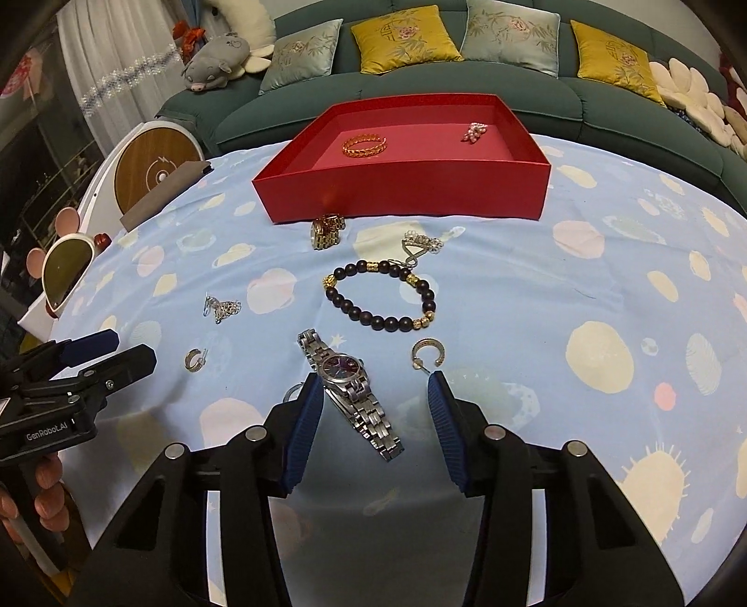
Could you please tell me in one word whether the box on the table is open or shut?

Open

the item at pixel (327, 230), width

2.4 cm.

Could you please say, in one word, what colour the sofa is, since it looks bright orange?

Green

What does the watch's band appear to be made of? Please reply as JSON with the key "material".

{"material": "metal"}

